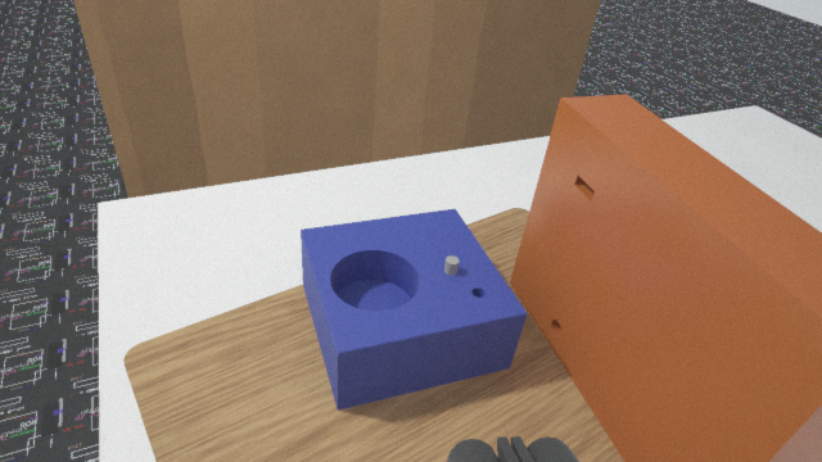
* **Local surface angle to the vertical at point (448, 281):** 89°
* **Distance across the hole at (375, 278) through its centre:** 1.9 inches
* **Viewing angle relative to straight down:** 52°
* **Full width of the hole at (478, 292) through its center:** 0.3 inches
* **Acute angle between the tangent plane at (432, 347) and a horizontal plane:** 90°
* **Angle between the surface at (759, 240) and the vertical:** 90°
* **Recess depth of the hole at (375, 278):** 0.9 inches
